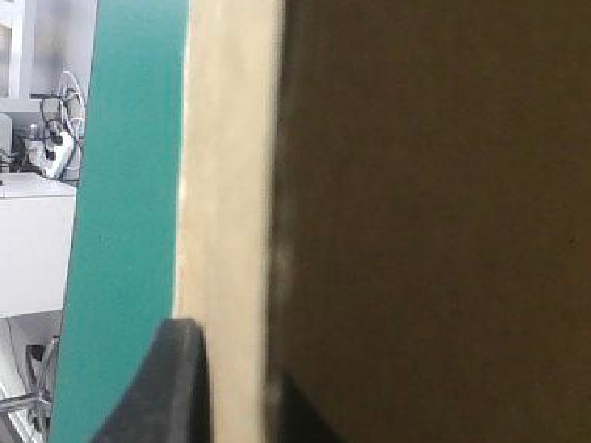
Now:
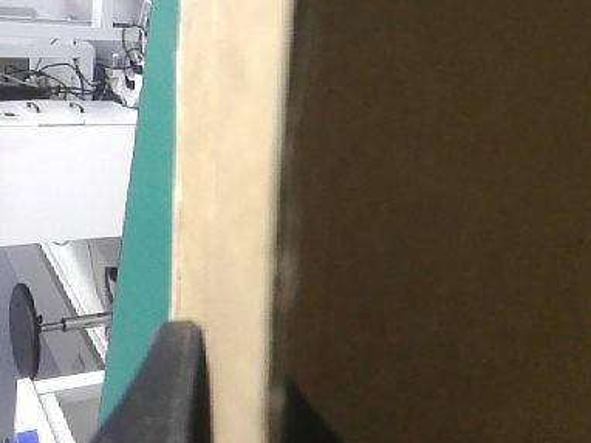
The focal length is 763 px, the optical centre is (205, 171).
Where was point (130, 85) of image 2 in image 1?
[50, 156]
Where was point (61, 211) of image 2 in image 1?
out of view
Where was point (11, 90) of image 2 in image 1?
out of view
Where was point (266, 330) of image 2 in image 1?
moved
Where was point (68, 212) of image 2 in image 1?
out of view
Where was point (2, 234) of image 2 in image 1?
out of view
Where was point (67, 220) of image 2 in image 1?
out of view
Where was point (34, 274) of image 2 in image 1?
out of view
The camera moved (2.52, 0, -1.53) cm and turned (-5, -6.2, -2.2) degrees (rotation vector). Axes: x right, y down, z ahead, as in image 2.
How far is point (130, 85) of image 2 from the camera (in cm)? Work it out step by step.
Same point in image 1: (50, 156)
Lens distortion: small
Corrected for the turn = (50, 156) rotated by (5, 6.2, 2.2) degrees = (136, 86)
Parallax in x = 136 - 130 = 6 px, too small to triangulate
Depth by eye: about 308.5 cm
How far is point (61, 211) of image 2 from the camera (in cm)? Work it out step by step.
Same point in image 1: out of view, so can't triangulate
Depth by eye: about 296.6 cm
